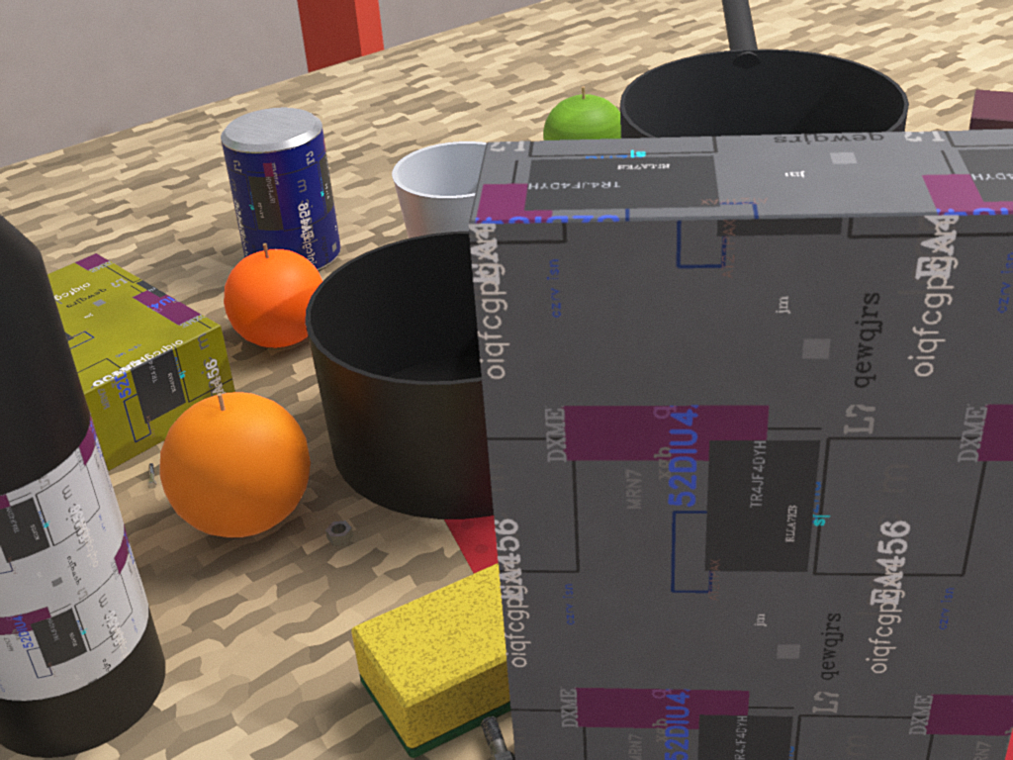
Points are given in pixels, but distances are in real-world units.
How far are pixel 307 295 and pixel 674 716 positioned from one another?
44.9 centimetres

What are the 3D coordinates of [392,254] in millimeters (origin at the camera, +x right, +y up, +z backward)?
(-72, 79, -798)

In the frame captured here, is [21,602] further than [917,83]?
No

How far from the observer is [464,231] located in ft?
2.733

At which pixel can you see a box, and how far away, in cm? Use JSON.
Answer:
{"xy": [136, 354], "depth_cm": 77.5}

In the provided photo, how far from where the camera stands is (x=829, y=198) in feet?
1.238

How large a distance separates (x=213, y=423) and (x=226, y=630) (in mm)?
110

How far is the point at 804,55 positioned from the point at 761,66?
0.112 feet

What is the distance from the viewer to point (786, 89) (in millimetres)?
988

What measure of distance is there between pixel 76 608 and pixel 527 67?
0.868 m

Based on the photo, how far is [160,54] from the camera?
122.57 inches

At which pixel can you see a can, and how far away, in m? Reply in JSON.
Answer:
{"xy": [282, 184], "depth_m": 0.914}

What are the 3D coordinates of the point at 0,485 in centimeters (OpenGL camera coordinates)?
(-20.3, -4.2, -51.1)

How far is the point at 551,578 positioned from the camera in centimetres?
45.9

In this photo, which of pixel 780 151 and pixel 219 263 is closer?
pixel 780 151

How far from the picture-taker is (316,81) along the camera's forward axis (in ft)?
4.251

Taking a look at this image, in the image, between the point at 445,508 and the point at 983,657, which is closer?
the point at 983,657

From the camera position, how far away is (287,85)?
4.237 feet

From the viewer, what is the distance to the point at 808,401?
407 mm
